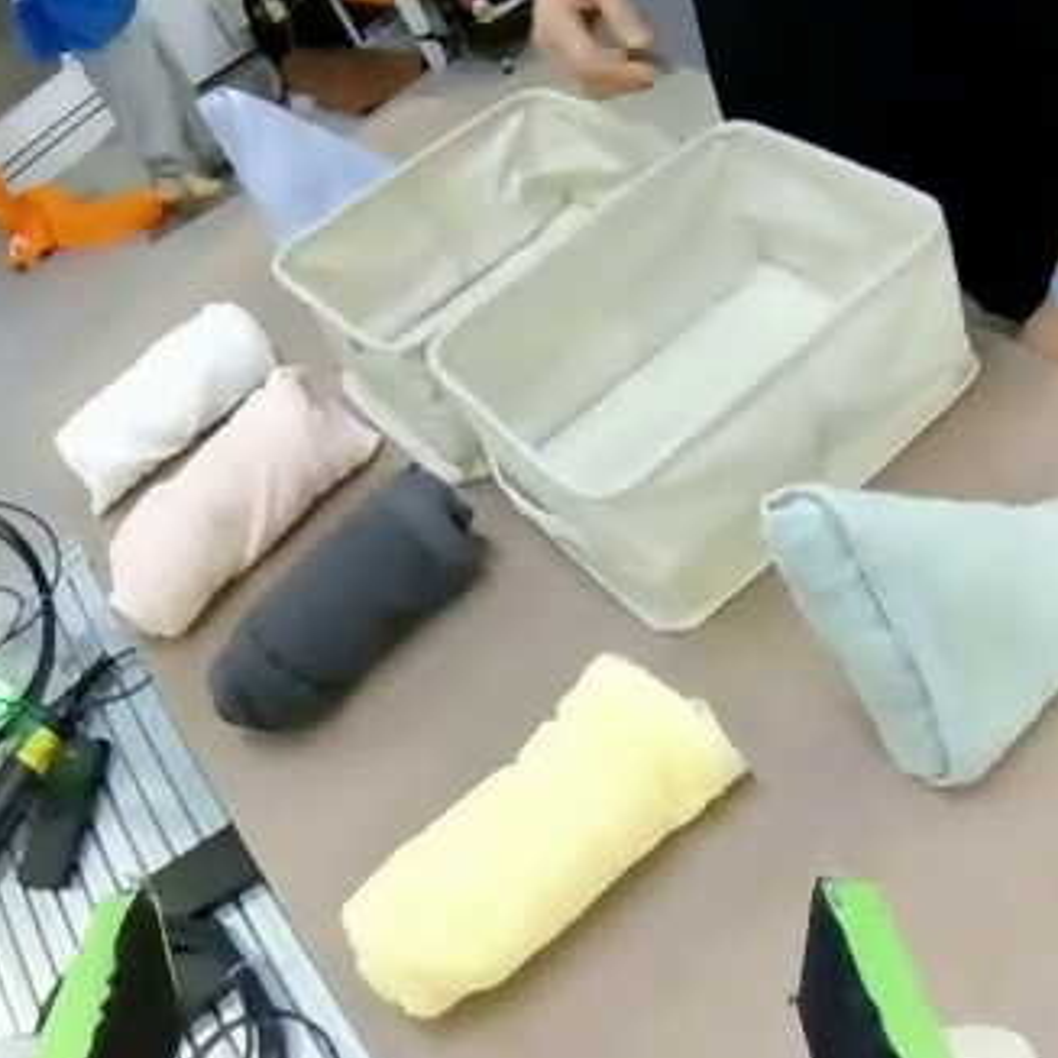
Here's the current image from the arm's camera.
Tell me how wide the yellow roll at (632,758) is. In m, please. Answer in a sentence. The physical width of the yellow roll at (632,758) comes out to 0.085 meters.
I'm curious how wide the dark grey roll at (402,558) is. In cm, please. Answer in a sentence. The breadth of the dark grey roll at (402,558) is about 8.1 centimeters.
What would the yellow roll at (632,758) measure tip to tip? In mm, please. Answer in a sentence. The longest measurement of the yellow roll at (632,758) is around 220 millimeters.
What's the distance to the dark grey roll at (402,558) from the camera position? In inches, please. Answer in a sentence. From the lens, the dark grey roll at (402,558) is about 29.8 inches away.
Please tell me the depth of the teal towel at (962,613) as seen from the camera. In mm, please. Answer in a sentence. From the lens, the teal towel at (962,613) is about 505 millimeters away.
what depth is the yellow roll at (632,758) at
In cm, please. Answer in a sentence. Along the camera's viewing axis, the yellow roll at (632,758) is 59.1 centimeters out.
